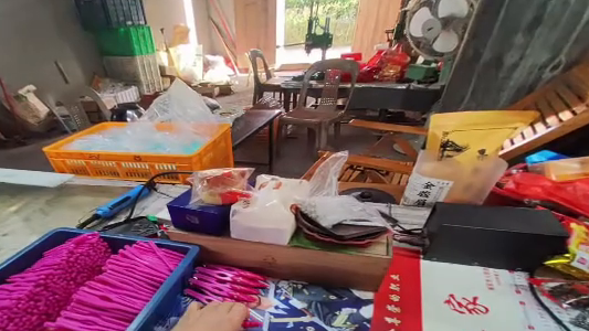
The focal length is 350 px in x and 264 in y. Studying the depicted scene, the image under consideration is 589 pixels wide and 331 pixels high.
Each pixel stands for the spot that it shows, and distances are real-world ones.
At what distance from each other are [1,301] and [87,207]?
449mm

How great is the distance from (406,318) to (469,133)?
0.525 m

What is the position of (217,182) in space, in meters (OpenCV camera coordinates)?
(-0.107, 0.028, 0.494)

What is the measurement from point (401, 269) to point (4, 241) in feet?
2.584

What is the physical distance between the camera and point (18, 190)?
892mm

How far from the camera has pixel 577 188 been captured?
78.2 cm

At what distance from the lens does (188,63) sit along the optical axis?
16.483ft

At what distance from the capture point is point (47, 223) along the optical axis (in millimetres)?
694

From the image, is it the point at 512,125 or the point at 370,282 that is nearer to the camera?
the point at 370,282

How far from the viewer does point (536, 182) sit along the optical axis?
33.09 inches

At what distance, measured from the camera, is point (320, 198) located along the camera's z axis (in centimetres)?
50.6

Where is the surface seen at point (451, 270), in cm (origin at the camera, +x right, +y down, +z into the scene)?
(25.6, 22.7, 58.8)

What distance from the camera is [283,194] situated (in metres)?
0.496

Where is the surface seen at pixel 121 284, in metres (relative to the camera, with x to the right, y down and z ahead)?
(-0.232, 0.206, 0.409)

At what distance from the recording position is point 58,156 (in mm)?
976

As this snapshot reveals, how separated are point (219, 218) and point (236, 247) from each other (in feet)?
0.236

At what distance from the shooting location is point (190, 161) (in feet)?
2.994

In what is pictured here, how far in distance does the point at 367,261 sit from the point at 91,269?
0.437m

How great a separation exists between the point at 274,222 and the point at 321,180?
110 mm
